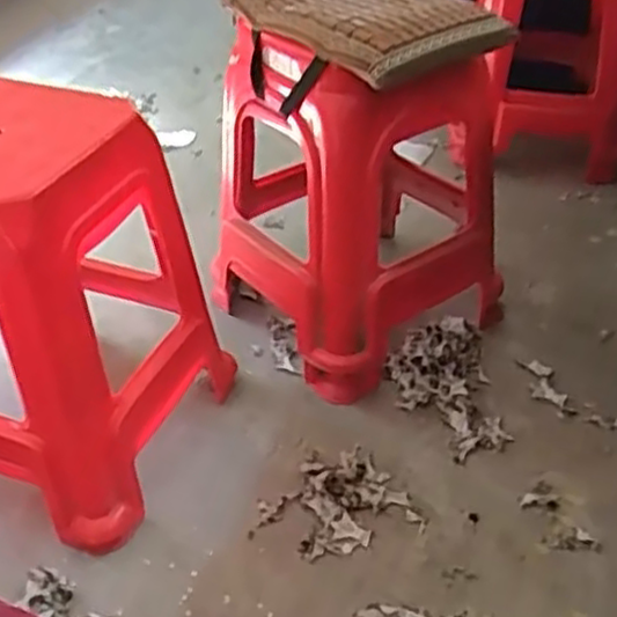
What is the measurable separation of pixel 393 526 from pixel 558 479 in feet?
0.835

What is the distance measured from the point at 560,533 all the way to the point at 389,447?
263mm

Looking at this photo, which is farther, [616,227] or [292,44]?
[616,227]

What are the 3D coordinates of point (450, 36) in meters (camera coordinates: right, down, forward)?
(0.191, -0.364, 1.117)

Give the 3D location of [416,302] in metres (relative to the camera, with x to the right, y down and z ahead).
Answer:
(0.171, -0.009, 1.324)

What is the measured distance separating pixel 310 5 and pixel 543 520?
777 mm

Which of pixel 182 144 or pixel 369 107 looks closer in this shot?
pixel 369 107

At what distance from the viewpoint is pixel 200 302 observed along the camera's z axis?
1220 millimetres

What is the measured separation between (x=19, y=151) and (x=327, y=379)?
56.4cm

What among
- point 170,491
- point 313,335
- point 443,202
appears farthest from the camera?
point 443,202

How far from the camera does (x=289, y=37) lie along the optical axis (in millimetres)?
1136

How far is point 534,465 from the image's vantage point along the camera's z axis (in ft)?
3.978

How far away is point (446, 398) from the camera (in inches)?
50.48

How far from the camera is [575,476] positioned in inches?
46.81

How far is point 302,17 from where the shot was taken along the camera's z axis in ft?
3.789

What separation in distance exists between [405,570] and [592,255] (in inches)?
30.45

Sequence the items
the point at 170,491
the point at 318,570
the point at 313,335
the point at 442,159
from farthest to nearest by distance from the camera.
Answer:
the point at 442,159, the point at 313,335, the point at 170,491, the point at 318,570

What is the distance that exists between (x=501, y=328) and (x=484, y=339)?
0.202 feet

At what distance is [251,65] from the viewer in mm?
1233

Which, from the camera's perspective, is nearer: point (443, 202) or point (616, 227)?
point (443, 202)

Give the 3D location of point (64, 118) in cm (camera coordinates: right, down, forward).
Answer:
(-32.6, -25.3, 111.4)

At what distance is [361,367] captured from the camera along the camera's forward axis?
1.336 meters

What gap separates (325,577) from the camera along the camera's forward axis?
1060 mm
